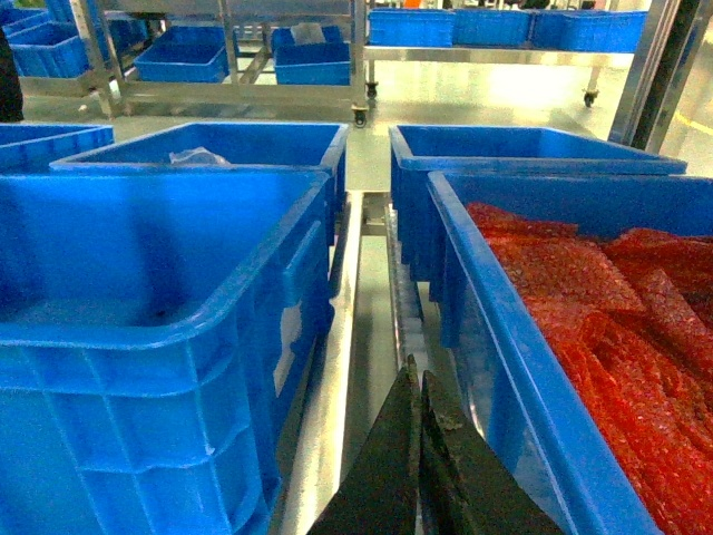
**Question:** How far do you reckon the blue crate @ (534, 369) is from the point at (690, 125)? (in centimetres) Round it.
**Answer:** 85 centimeters

**Question:** Distance of the point at (686, 460) relative to the point at (128, 352)? (in centimetres) Round it.
**Answer:** 26 centimeters

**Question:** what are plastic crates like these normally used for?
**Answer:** holding and moving goods

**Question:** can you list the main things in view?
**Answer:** blue crates, red mesh material, metal racks, dark pointed gripper part

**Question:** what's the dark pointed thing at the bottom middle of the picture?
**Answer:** probably part of the gripper

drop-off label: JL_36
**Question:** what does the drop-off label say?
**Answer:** JL_36

